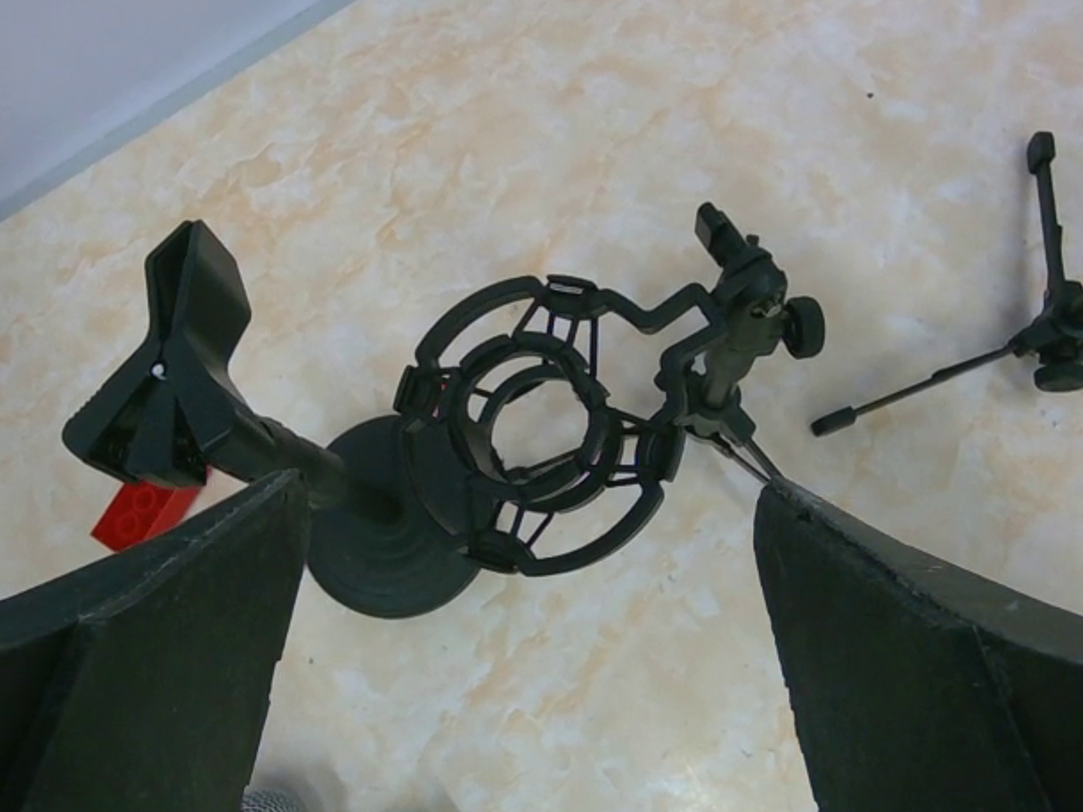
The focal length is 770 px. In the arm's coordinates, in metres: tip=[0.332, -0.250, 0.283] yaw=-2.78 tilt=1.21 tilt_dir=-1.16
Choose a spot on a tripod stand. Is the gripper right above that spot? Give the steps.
Tripod stand: at (1069, 339)
Where the gripper would land: (569, 562)
Offset right in the image ≈ 0.227 m
Offset up in the image ≈ 0.115 m
Image right, in the arm's axes = (cos(yaw), sin(yaw)) = (cos(-2.78), sin(-2.78)) = (-0.935, -0.354)
Image up, in the arm's axes = (-sin(yaw), cos(yaw)) = (0.354, -0.935)
Move = offset right × image right + offset up × image up = 0.227 × (-0.935, -0.354) + 0.115 × (0.354, -0.935) = (-0.172, -0.188) m
New position = tip + move = (0.332, -0.250) + (-0.172, -0.188) = (0.160, -0.438) m
Distance to move = √((-0.172)² + (-0.188)²) = 0.255 m
Lined up (within 0.02 m)? 0.255 ≥ 0.02, so no
